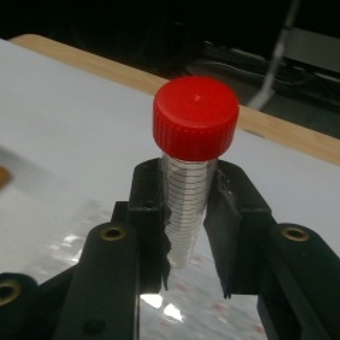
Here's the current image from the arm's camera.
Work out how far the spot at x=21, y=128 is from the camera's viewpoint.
39.9 centimetres

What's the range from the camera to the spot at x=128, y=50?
159.1 centimetres

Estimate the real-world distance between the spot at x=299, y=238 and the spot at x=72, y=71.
52.7 centimetres

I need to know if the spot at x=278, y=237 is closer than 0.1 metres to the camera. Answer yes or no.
yes

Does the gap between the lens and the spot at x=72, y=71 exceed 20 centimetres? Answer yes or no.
yes

